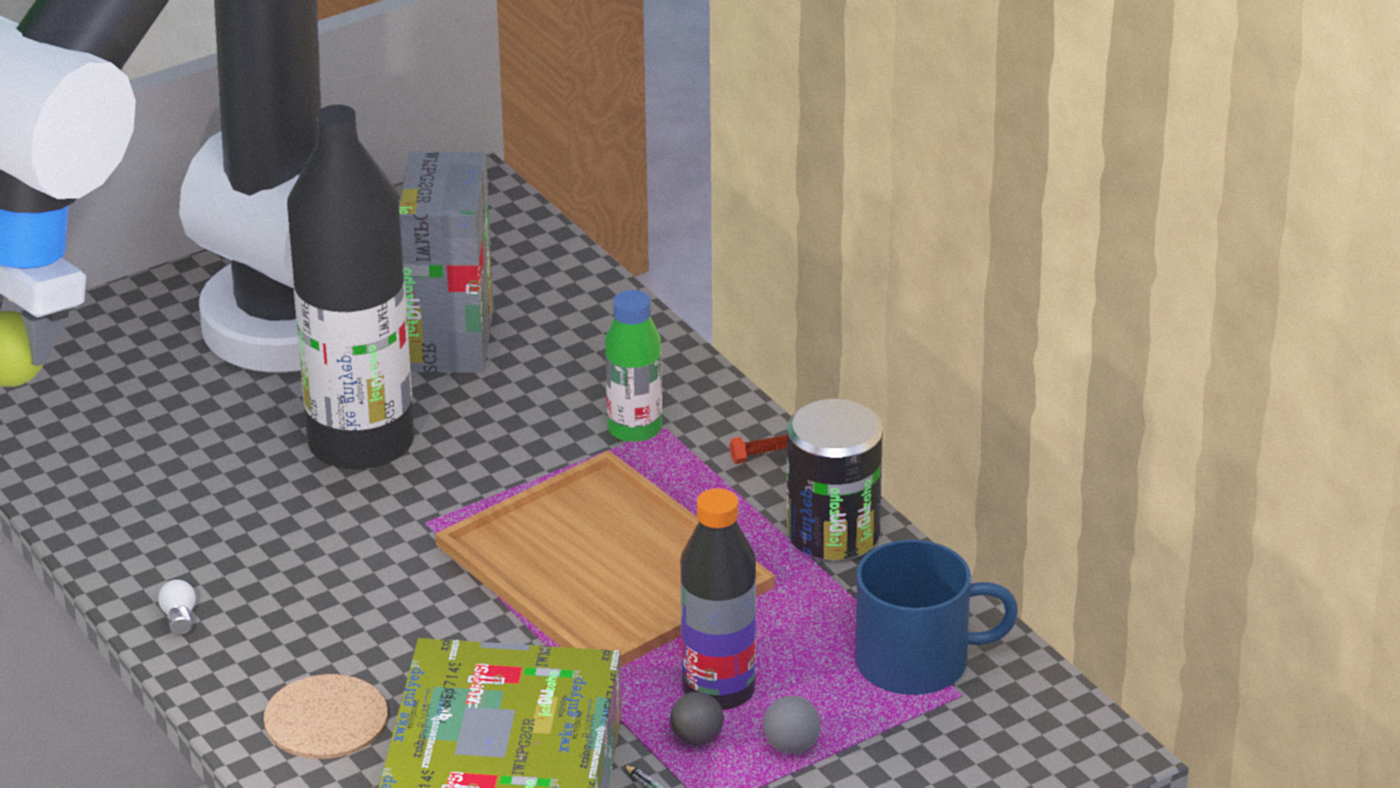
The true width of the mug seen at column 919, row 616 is 0.12 meters.
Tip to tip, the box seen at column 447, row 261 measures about 0.18 meters.
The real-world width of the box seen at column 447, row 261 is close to 0.08 meters.
